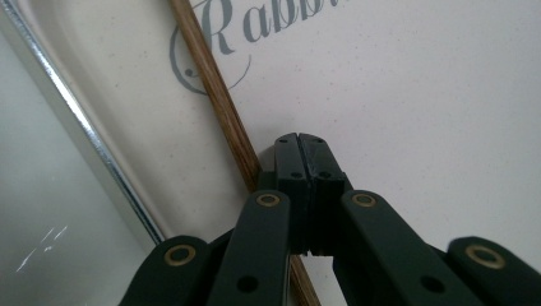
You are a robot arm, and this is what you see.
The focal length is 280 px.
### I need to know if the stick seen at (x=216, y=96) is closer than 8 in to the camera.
Yes

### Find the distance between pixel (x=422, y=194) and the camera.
About 5.3 in

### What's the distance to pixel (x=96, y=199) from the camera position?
About 3.5 in

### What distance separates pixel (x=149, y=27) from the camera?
About 3.6 in

